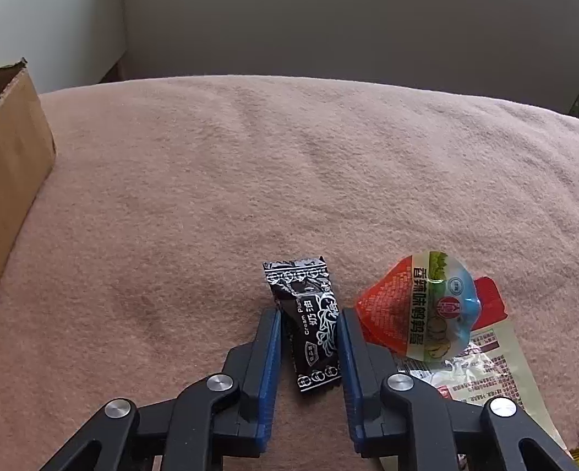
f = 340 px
Query: What is the distance between the camera and the black candy wrapper at pixel (306, 318)? In mm, please.
Result: 114
Query: How far is the pink blanket at pixel (262, 174) located from the black candy wrapper at pixel (306, 318)? In mm, please.
Result: 84
Query: Between the spot at (245, 182) and the spot at (546, 123), what's the distance? In mm, please.
Result: 293
Query: For this image, is the pink blanket at pixel (262, 174) less than 400 millimetres away from the camera? Write 1 for yes and 0 for no.
Result: 1
Query: How far does the camera sit from the spot at (536, 263)? In mm, please.
Result: 150
